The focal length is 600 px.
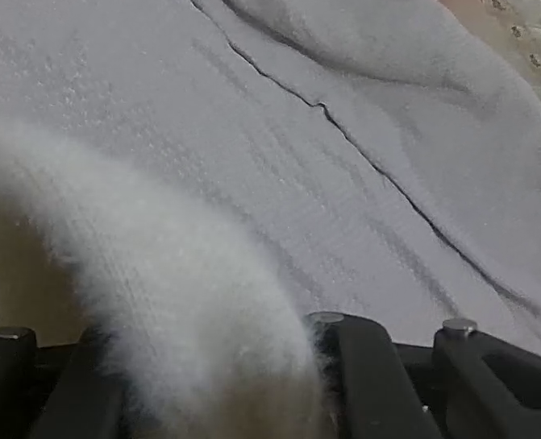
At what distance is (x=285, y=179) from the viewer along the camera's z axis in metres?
0.380

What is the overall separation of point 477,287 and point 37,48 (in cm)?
44.8

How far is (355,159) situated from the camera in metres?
0.473

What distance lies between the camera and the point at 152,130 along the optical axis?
299 millimetres

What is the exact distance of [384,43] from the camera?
1.675 ft

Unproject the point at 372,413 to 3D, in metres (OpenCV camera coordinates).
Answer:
(0.013, 0.025, 0.075)

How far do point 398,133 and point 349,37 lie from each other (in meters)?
0.102

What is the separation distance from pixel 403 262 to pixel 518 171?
0.231 meters

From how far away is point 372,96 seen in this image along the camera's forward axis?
1.750 feet

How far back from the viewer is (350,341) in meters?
0.098

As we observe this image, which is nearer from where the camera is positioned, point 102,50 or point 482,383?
point 482,383

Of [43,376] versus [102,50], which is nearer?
[43,376]

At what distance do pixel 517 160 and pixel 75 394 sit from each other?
1.944 feet

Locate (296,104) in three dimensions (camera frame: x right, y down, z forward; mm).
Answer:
(19, -86, 448)

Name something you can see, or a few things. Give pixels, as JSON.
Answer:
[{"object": "fuzzy white sweater", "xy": [108, 256]}]

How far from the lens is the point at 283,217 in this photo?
356mm

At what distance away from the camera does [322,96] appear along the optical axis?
1.574 ft
